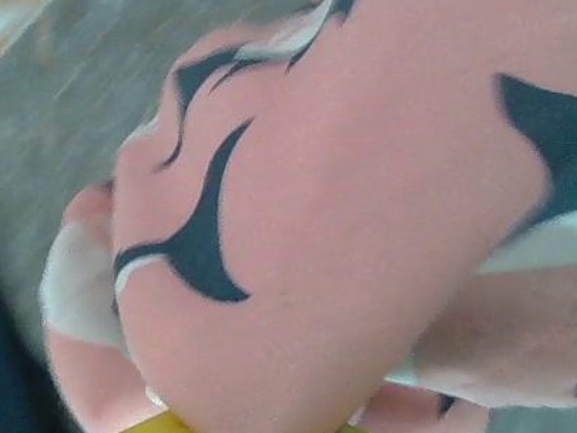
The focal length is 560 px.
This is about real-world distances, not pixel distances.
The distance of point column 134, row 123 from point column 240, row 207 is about 12.6 inches.
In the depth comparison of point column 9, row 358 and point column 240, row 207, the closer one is point column 240, row 207.
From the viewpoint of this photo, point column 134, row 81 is 14.7 inches away.
